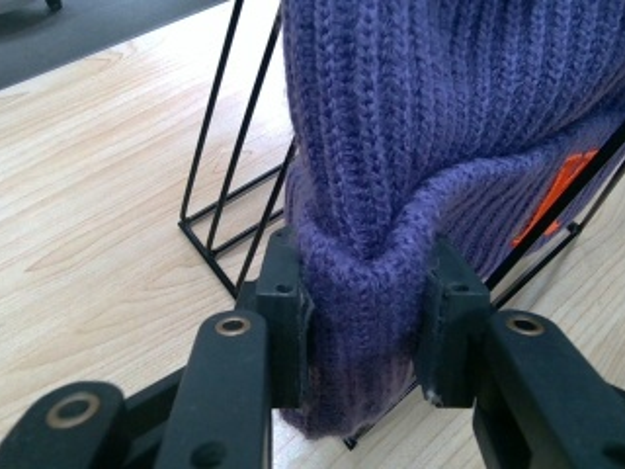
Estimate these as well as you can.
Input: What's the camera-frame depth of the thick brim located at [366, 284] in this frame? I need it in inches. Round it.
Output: 3 inches, roughly.
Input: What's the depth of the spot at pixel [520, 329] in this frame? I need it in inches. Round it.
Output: The spot at pixel [520, 329] sits about 3 inches away.
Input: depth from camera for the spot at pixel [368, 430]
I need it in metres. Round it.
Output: I'd estimate 0.20 metres.
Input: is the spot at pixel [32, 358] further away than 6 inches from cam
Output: Yep
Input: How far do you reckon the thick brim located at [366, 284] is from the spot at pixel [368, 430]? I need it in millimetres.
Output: My estimate is 148 millimetres.
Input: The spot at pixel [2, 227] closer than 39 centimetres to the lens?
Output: Yep
